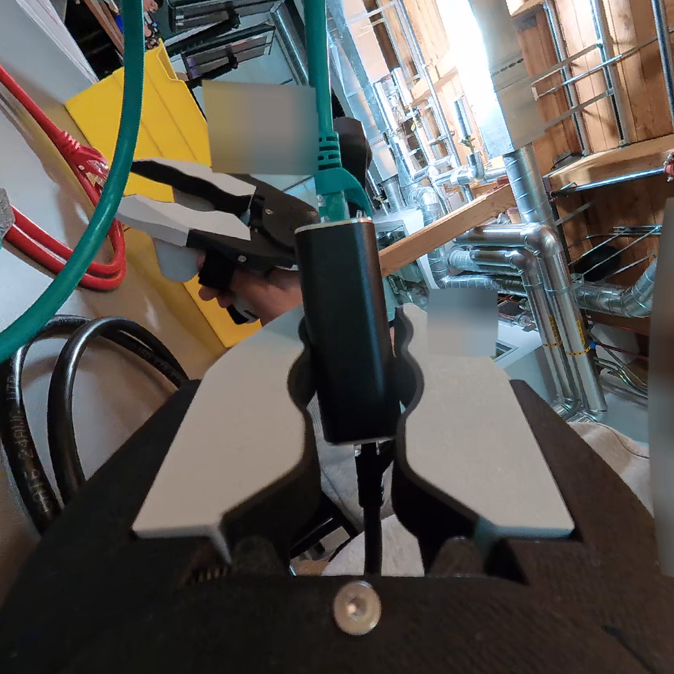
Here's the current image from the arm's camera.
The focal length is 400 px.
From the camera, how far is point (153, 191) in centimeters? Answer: 40.0 centimetres
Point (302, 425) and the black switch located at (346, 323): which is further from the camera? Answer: the black switch located at (346, 323)
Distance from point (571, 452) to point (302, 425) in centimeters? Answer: 5.2 centimetres
